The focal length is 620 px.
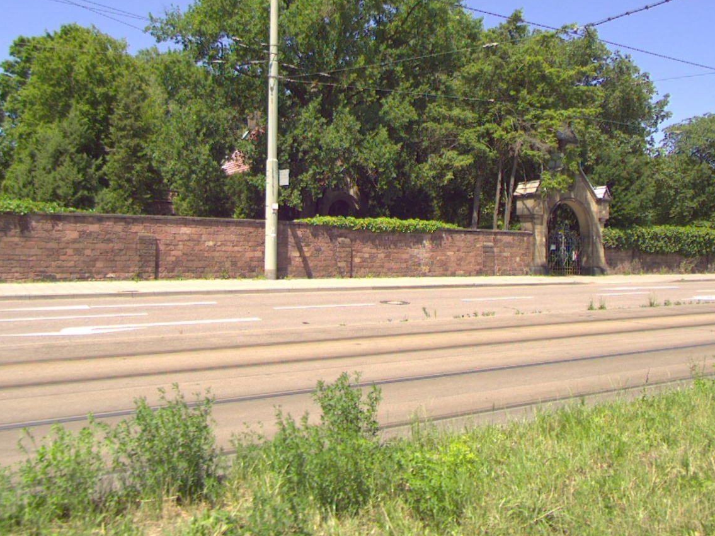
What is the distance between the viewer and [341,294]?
16.6m

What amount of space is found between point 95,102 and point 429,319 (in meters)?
38.1

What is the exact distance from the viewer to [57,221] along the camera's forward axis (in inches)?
695

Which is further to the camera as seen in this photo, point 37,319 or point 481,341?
point 37,319

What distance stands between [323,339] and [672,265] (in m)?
31.0

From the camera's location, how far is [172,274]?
19.3 meters

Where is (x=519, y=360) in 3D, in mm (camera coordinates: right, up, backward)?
(2134, -1174, -8504)

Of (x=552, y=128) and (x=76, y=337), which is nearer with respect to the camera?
(x=76, y=337)

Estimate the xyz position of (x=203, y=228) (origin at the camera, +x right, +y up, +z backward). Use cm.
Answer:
(-511, 124, -2016)

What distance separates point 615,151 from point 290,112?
53.1 ft

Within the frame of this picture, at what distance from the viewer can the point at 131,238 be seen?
1890 cm

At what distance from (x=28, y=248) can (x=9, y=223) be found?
2.79ft

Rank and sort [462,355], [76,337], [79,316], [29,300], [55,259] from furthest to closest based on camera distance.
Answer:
[55,259] > [29,300] > [79,316] > [76,337] > [462,355]

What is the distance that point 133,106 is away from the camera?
137 feet

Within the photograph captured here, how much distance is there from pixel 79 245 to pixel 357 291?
8.42 metres

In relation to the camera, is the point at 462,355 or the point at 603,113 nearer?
the point at 462,355

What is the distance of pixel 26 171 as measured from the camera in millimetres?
30255

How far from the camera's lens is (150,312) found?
40.7 ft

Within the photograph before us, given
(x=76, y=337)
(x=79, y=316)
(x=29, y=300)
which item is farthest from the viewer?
(x=29, y=300)

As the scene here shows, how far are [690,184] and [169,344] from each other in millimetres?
52625

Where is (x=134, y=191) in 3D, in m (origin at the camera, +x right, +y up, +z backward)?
(-15.78, 5.21, -42.59)

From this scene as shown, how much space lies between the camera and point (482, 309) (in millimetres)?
14457

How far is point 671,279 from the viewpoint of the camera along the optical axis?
2629 centimetres
